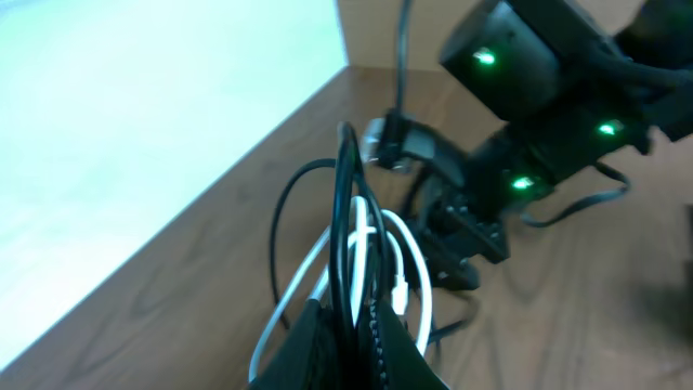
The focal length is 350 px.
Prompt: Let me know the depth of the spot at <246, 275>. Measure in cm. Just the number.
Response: 50.6

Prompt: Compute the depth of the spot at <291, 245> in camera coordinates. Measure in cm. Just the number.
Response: 53.6

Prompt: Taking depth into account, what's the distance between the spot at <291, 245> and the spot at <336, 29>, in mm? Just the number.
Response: 649

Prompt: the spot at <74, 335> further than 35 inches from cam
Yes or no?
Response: No

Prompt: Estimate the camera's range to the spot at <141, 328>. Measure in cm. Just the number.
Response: 46.4

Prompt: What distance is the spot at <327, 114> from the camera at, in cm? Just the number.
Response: 82.4

